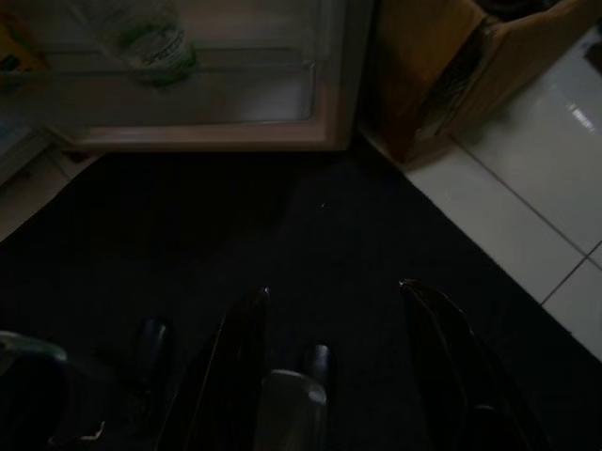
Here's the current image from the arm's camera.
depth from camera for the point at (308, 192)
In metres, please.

Approximately 0.690 metres.

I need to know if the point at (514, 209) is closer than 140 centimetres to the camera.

Yes.

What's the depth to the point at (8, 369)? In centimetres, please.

I'd estimate 32.4 centimetres.

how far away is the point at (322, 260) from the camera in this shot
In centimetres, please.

Close to 66.6 centimetres.

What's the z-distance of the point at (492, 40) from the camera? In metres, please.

Close to 0.370 metres.

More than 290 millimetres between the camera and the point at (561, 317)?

Yes.

